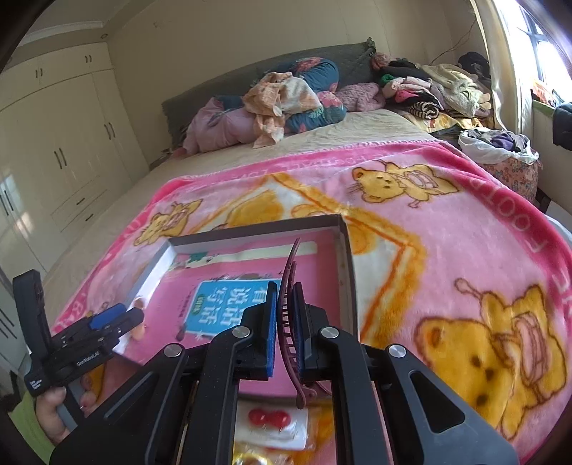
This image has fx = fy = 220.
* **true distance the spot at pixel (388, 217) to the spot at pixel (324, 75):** 44.9 in
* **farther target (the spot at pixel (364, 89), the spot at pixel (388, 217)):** the spot at pixel (364, 89)
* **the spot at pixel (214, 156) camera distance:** 44.6 in
